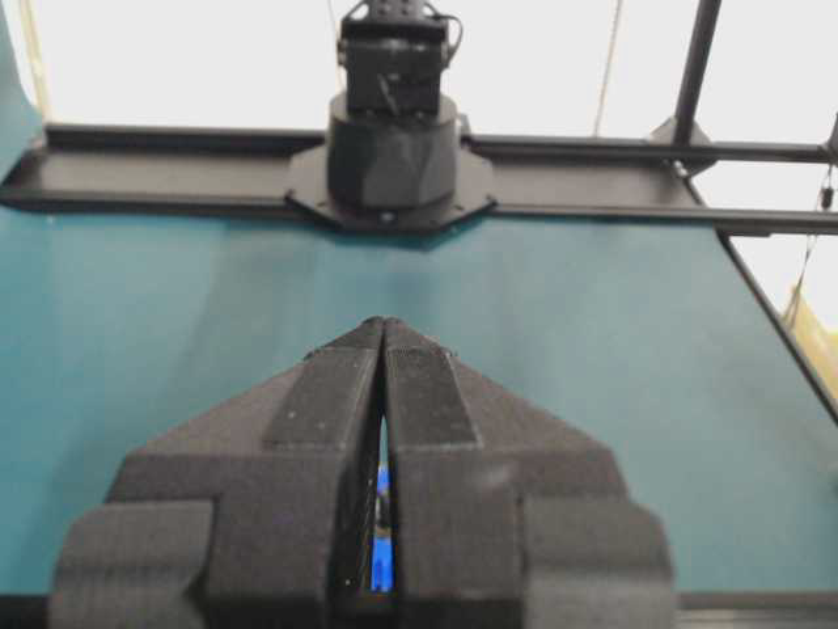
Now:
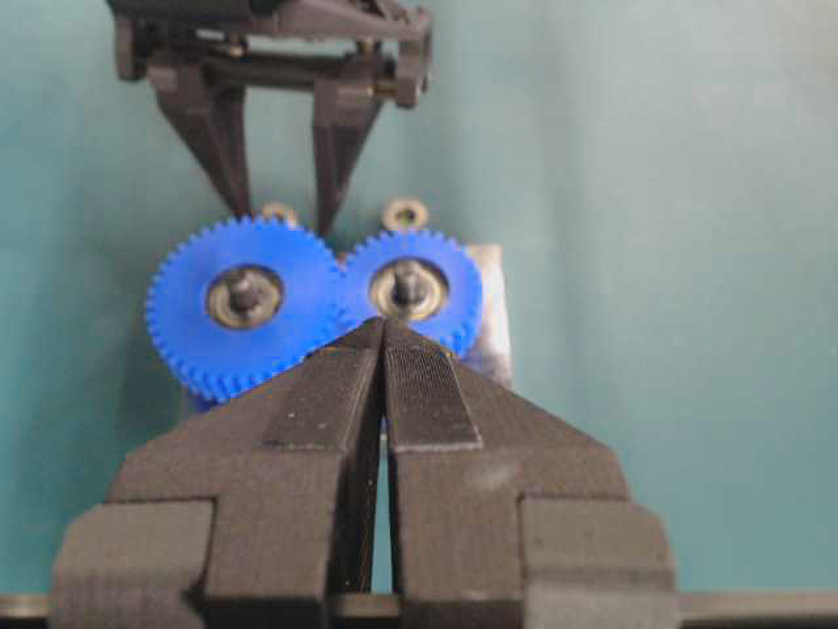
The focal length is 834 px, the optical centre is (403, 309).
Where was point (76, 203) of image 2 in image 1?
[118, 440]
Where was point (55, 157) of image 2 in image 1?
[105, 405]
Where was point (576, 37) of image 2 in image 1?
[548, 339]
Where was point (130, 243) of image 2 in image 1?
hidden
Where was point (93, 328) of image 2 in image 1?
hidden
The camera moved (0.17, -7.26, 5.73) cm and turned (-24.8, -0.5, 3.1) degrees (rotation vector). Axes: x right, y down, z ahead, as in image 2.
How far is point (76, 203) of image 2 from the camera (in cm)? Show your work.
In image 1: (118, 440)
Lens distortion: small
With the camera's turn undone = (118, 440) rotated by (24.8, 0.5, -3.1) degrees = (117, 88)
Disparity in y = 88 - 203 = -115 px
Pixels from centre = 88 - 309 = -221 px
Depth = (focal length × move down - pixels from centre × move ahead) / disparity = (834 × (-7.26) - (-221) × 5.73) / (-115) = (-6054.84 - (-1266.33)) / (-115) = -4788.51 / (-115) = 41.6 cm
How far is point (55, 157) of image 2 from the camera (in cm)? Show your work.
In image 1: (105, 405)
Lens distortion: small
With the camera's turn undone = (105, 405) rotated by (24.8, 0.5, -3.1) degrees = (97, 52)
Disparity in y = 52 - 157 = -105 px
Pixels from centre = 52 - 309 = -257 px
Depth = (focal length × move down - pixels from centre × move ahead) / disparity = (834 × (-7.26) - (-257) × 5.73) / (-105) = (-6054.84 - (-1472.61)) / (-105) = -4582.23 / (-105) = 43.6 cm
